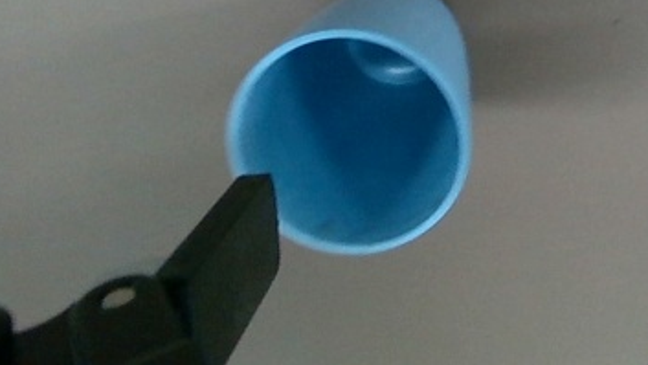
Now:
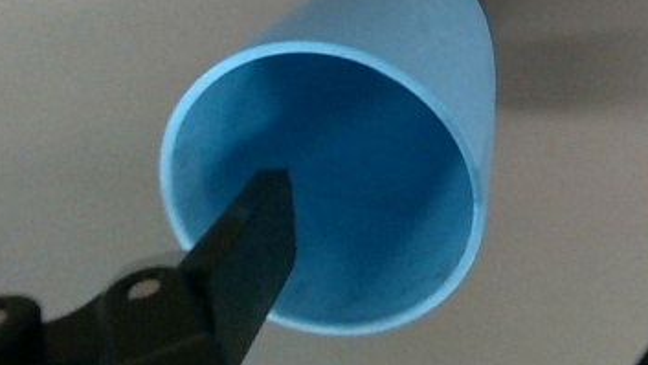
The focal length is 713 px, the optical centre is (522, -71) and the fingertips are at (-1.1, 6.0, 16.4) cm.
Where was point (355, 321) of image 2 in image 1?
[371, 242]
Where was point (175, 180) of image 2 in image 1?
[243, 150]
